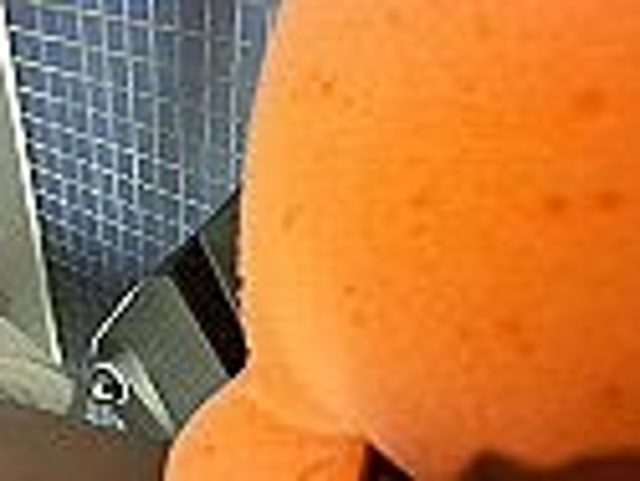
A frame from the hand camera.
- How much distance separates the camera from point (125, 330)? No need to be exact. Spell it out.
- Forty-eight centimetres
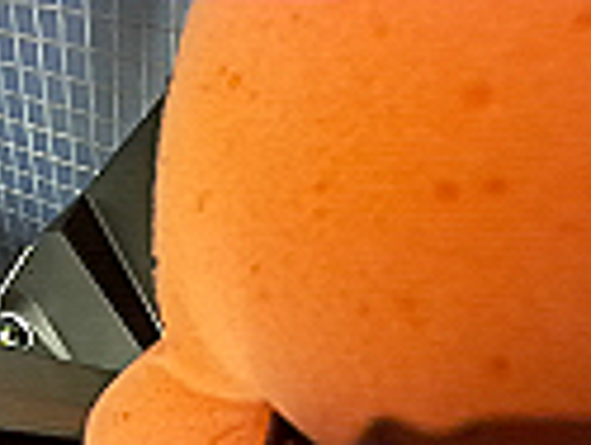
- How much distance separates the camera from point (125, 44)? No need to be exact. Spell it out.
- Sixty centimetres
